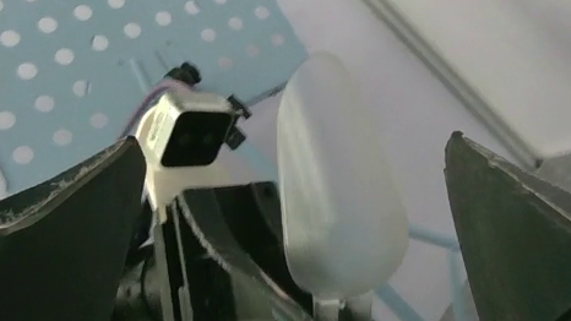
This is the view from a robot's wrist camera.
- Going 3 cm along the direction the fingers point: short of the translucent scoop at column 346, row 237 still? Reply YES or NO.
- NO
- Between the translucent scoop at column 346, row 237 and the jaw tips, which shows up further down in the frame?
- the translucent scoop at column 346, row 237
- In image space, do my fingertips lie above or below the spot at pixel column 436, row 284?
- above
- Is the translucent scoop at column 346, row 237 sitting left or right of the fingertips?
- right
